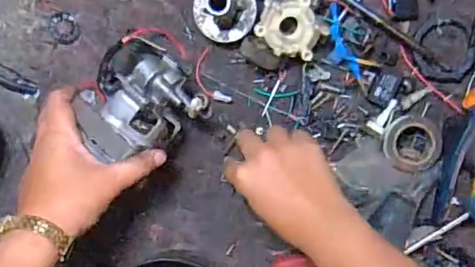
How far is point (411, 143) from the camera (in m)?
0.484
